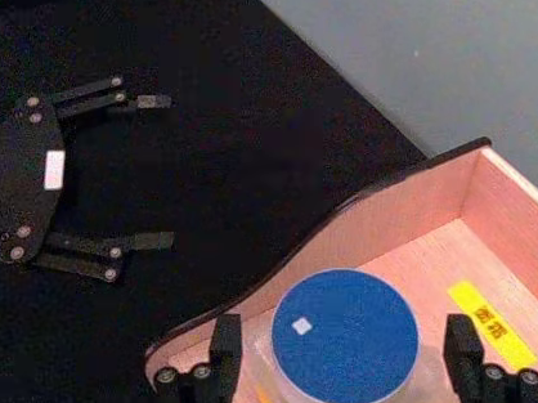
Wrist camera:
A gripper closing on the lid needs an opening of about five centimetres.
